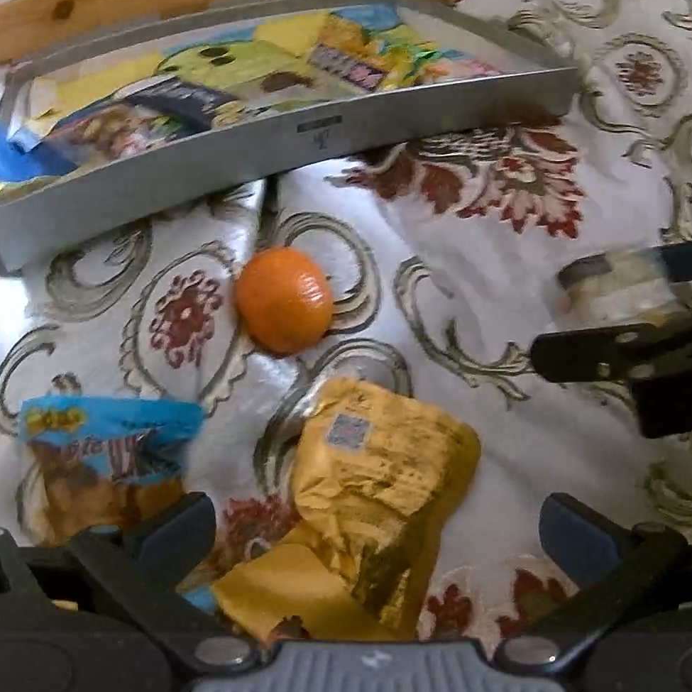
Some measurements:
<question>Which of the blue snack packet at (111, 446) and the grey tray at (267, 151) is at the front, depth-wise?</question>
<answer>the blue snack packet</answer>
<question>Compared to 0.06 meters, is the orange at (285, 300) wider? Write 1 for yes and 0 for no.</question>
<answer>0</answer>
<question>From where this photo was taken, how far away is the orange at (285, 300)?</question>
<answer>0.174 meters</answer>
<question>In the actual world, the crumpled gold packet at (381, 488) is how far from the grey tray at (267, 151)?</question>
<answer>0.165 meters</answer>
